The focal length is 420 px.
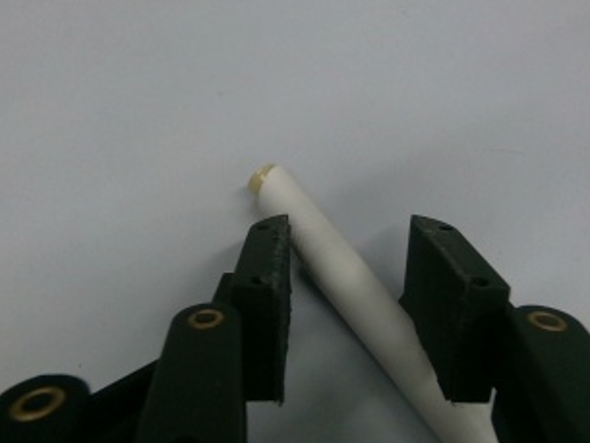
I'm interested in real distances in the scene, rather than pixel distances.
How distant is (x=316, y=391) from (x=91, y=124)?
0.357ft

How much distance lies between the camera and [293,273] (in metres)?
0.11

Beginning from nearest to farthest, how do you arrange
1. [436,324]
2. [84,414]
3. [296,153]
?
[84,414]
[436,324]
[296,153]

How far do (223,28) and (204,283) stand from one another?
96 mm

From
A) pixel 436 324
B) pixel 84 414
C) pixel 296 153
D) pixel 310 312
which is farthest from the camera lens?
pixel 296 153

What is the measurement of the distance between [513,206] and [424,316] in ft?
0.20

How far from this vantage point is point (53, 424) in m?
0.05

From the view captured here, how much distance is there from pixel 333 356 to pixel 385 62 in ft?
0.33

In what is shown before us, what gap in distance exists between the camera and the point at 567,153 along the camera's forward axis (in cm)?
12.7

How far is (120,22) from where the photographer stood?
0.520 feet

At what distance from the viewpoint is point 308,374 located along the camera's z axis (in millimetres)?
104

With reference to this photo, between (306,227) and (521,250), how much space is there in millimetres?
64

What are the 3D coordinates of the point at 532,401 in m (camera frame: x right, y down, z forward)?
(0.031, 0.024, 0.054)

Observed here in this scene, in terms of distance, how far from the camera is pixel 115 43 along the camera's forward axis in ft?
0.51

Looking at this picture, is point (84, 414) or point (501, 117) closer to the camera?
point (84, 414)

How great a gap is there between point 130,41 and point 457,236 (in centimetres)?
13.5

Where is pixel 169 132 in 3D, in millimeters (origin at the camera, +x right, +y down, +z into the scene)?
(-40, -29, 137)

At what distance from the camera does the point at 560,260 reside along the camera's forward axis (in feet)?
0.37

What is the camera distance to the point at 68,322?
11.3 cm

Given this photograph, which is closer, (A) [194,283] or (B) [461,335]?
(B) [461,335]

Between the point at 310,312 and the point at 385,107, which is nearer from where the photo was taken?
the point at 310,312

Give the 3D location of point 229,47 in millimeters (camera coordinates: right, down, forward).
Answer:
(-23, -62, 151)

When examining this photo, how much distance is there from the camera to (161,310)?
11.3cm
